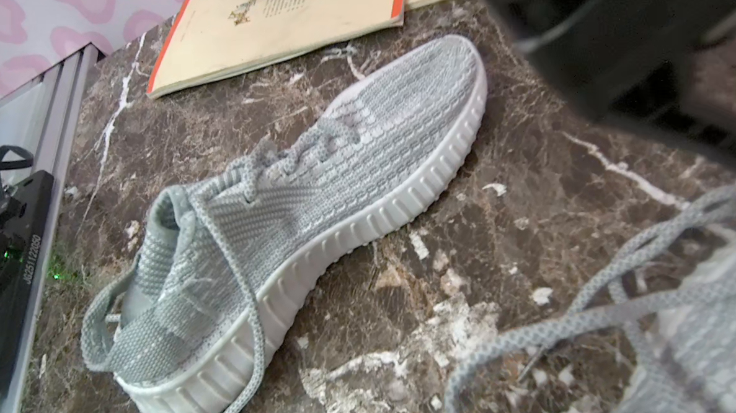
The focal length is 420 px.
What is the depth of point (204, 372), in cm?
19.0
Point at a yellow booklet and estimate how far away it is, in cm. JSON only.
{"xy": [237, 30], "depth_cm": 38.9}
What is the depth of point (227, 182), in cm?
19.9
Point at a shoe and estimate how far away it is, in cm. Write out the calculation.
Location: (245, 234)
Edges: (121, 386), (447, 36)
Size in pixels = sqrt((447 - 121)**2 + (386 - 36)**2) = 478 px
Real size ~ 23.6 cm
Depth = focal length * real size / size in pixels = 420 * 23.6 / 478 = 20.7 cm
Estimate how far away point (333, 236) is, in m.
0.21
